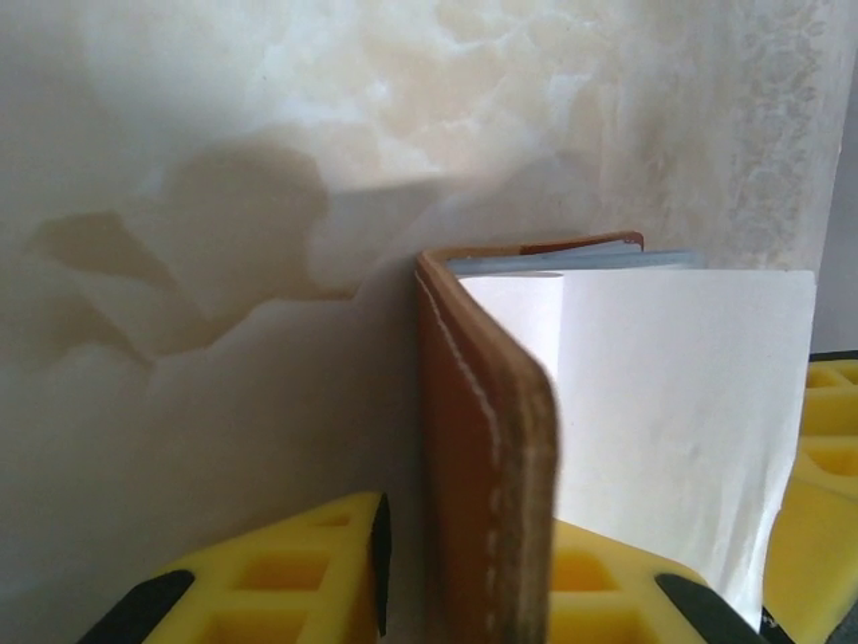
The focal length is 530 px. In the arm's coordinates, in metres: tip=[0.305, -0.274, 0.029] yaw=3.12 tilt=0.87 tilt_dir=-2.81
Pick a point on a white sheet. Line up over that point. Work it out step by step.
White sheet: pixel (670, 404)
Where the gripper would land: (369, 492)
Error right in the image: about 0.058 m
Error up in the image: about 0.012 m
Image right, in the arm's axes = (cos(yaw), sin(yaw)) = (cos(3.12), sin(3.12)) = (-1.000, 0.022)
Image up, in the arm's axes = (-sin(yaw), cos(yaw)) = (-0.022, -1.000)
Move = error right * image right + error up * image up = 0.058 * (-1.000, 0.022) + 0.012 * (-0.022, -1.000) = (-0.058, -0.011) m
Target = tip + move = (0.305, -0.274) + (-0.058, -0.011) = (0.247, -0.285) m
Distance to move = sqrt((-0.058)^2 + (-0.011)^2) = 0.059 m
Lined up before the move (within 0.02 m)? 0.059 >= 0.02, so no
